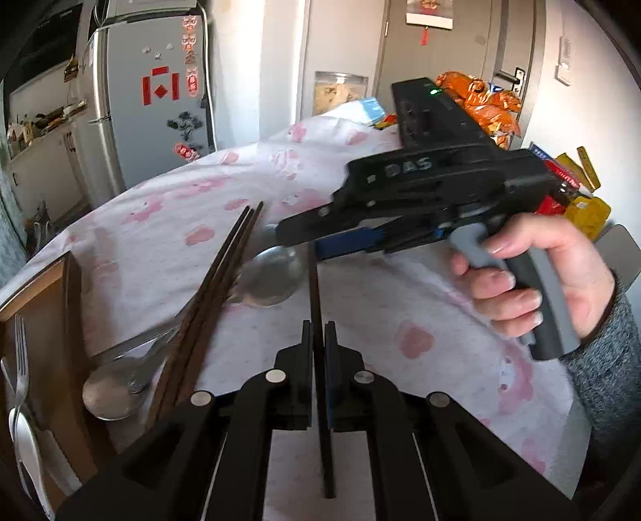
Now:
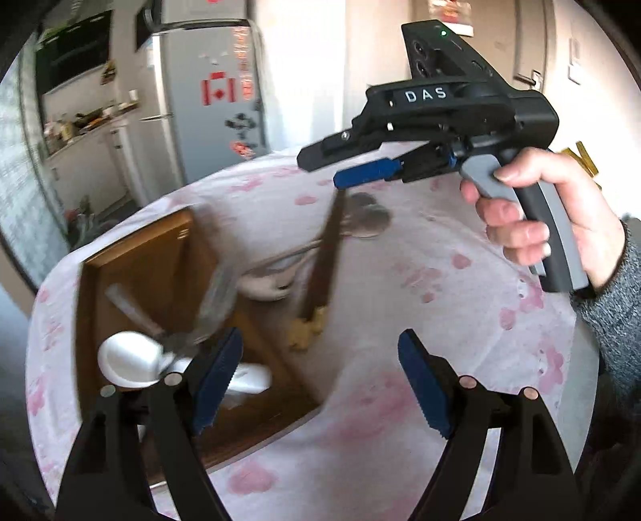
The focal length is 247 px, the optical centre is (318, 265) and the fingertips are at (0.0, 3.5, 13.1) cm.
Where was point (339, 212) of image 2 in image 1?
[237, 256]
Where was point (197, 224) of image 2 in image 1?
[74, 278]
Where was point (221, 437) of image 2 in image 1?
out of view
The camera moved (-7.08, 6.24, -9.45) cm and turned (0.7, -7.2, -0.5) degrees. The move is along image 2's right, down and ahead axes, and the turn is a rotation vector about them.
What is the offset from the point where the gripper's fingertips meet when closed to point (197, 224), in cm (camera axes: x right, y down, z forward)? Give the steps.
In image 1: (74, 278)
Lens distortion: too large to triangulate
Depth ≈ 25.1 cm
Right of the camera ≈ -13.6 cm
Down from the camera ≈ -4.6 cm
From the fingertips = (right, down, depth) - fingertips = (-13.6, -4.6, 25.1) - (0.0, 3.5, 13.1) = (-13.6, -8.1, 12.0) cm
Between the fingers? no
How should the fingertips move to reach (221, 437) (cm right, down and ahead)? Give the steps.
In image 1: out of view, so can't triangulate
Depth ≈ 11.9 cm
Right of the camera ≈ -6.1 cm
Down from the camera ≈ 10.9 cm
From the fingertips = (right, down, depth) - fingertips = (-6.1, 10.9, 11.9) - (0.0, 3.5, 13.1) = (-6.1, 7.4, -1.2) cm
Between the fingers? no
